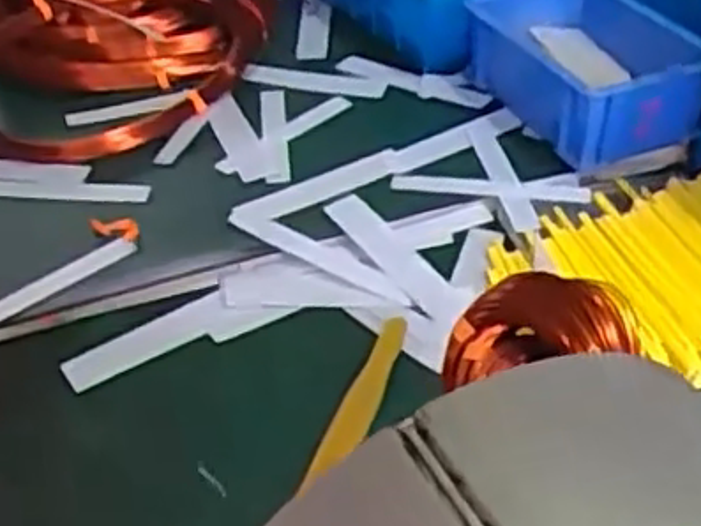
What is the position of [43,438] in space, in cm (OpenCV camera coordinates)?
(-14.4, 8.3, 48.4)

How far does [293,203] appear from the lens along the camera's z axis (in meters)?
0.599

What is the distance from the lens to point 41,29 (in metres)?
0.742

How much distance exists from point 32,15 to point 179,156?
0.194 m

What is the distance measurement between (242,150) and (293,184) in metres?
0.049

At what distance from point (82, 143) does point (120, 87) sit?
86 mm

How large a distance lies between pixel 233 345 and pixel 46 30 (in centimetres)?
33.8

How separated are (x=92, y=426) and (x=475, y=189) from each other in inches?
10.20

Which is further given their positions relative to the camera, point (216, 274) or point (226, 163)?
point (226, 163)

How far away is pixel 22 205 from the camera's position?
61.0 cm

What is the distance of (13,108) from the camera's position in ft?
2.294

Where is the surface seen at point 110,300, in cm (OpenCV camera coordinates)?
(-12.5, 2.0, 54.2)

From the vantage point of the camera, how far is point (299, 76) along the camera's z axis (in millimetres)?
727

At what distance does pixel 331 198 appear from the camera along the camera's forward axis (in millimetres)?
599

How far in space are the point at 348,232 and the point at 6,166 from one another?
8.65 inches

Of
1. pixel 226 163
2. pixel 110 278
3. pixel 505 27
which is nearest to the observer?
pixel 110 278

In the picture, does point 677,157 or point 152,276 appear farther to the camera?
point 677,157

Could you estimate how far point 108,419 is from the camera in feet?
1.623

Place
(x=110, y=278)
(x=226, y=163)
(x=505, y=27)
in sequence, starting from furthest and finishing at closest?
1. (x=505, y=27)
2. (x=226, y=163)
3. (x=110, y=278)

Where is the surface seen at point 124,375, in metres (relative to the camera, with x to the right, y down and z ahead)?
(-0.112, 0.055, 0.513)

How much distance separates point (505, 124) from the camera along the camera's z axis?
67.1cm

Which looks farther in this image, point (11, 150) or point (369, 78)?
point (369, 78)

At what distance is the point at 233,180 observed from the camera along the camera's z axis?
0.618 meters
